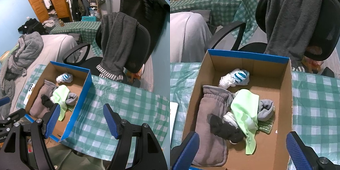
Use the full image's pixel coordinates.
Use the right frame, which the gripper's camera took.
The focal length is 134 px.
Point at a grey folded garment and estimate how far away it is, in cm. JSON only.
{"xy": [208, 144], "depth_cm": 29.8}
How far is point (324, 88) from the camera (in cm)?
41.6
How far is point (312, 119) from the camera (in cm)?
37.7
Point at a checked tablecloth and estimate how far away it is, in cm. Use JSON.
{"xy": [326, 107], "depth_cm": 39.0}
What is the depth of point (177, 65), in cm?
46.1
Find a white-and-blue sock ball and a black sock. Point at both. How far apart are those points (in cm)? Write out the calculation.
White-and-blue sock ball: at (235, 78), depth ≈ 38.1 cm
Black sock: at (225, 128), depth ≈ 31.1 cm
Gap across the image ≈ 13.0 cm
Depth gap = 38.1 - 31.1 = 7.0 cm
Total distance = sqrt(gap across the image^2 + depth gap^2) = sqrt(13.0^2 + 7.0^2) = 14.8 cm
